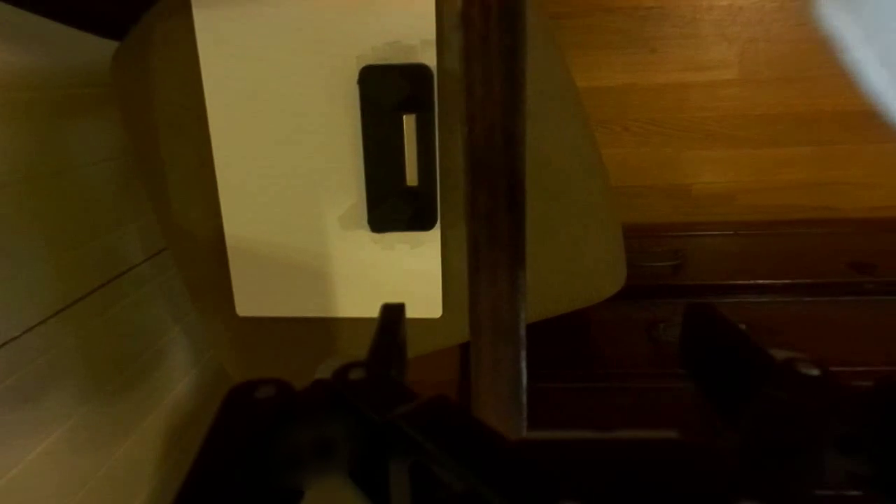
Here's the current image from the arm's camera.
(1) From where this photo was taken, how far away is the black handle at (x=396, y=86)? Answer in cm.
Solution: 40.4 cm.
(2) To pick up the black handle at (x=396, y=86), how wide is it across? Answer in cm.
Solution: 5.9 cm.
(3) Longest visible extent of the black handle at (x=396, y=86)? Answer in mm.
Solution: 133 mm.
